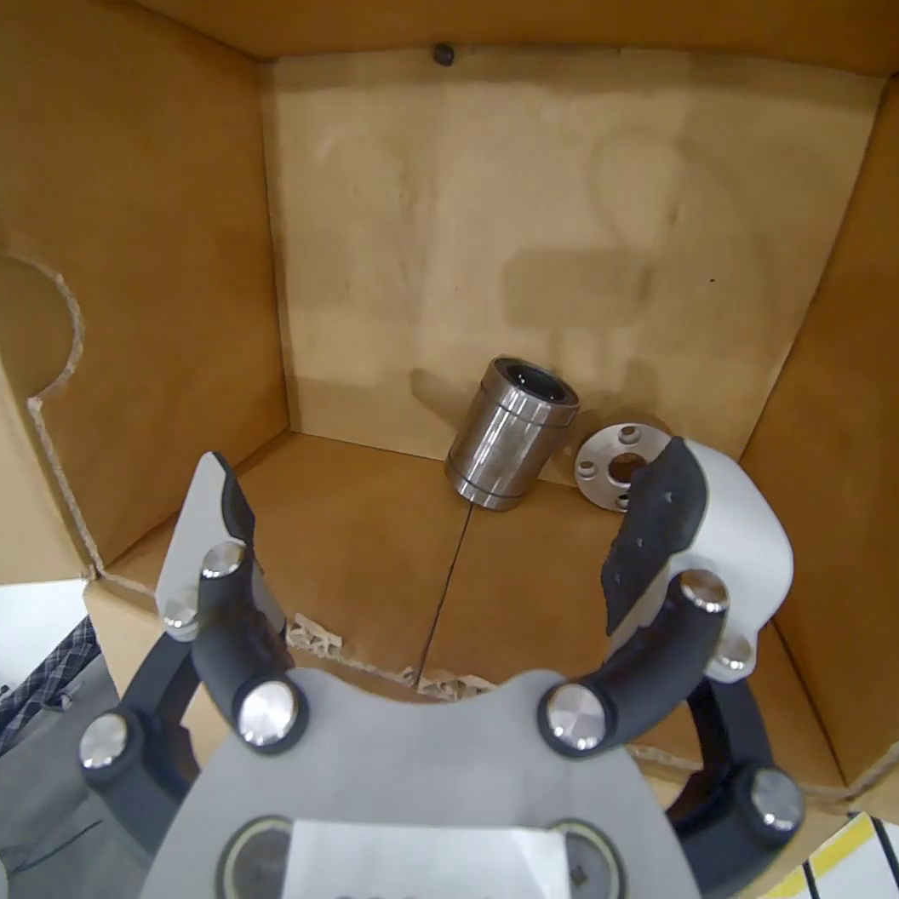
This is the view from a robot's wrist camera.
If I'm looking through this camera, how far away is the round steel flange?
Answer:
23.0 centimetres
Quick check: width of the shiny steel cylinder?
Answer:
4.8 centimetres
